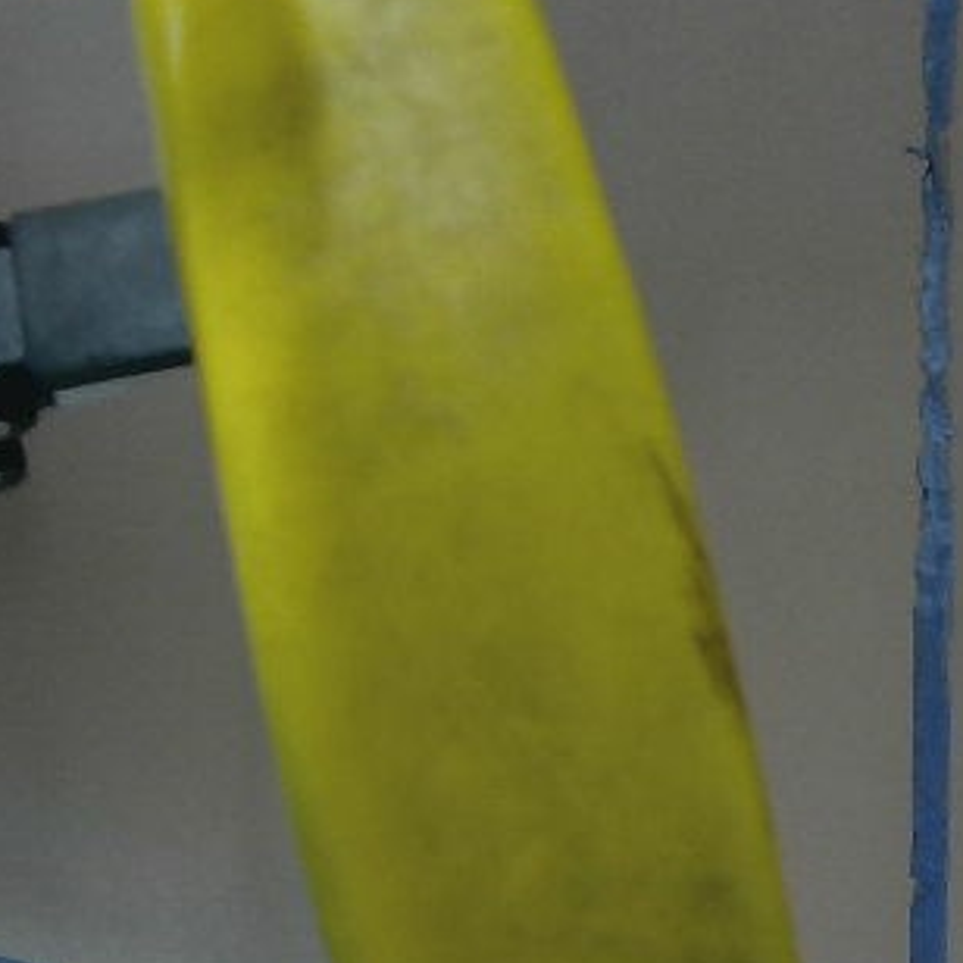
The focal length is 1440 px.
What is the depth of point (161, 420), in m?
0.528
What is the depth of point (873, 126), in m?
0.401
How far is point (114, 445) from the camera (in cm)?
53.9
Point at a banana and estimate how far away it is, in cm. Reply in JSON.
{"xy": [492, 658], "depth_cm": 12.6}
